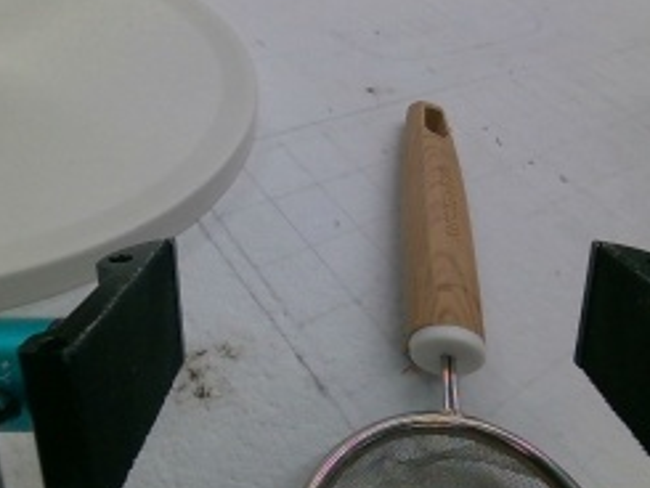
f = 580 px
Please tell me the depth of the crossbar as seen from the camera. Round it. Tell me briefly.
The camera can't see the crossbar from here.

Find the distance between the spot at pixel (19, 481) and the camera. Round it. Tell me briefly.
The spot at pixel (19, 481) lies at roughly 4 inches from the camera.

